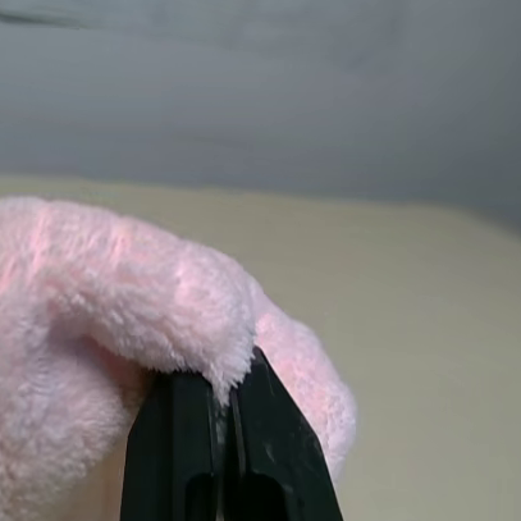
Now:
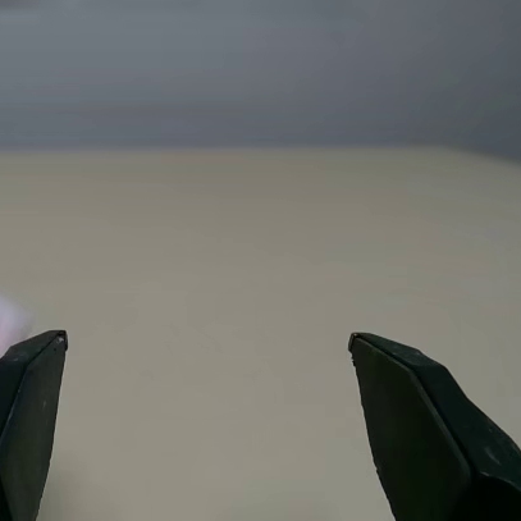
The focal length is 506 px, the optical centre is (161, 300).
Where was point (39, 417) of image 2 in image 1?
on the gripper
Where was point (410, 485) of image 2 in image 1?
on the gripper
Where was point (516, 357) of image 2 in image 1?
out of view
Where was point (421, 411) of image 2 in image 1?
on the gripper
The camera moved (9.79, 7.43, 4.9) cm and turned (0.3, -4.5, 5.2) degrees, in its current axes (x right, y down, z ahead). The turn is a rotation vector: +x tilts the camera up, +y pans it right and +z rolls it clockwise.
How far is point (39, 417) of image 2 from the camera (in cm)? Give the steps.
In image 1: it moves with the camera, so can't triangulate
Estimated depth ≈ 10.2 cm
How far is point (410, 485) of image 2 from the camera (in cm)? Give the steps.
In image 1: it moves with the camera, so can't triangulate
Estimated depth ≈ 9.0 cm
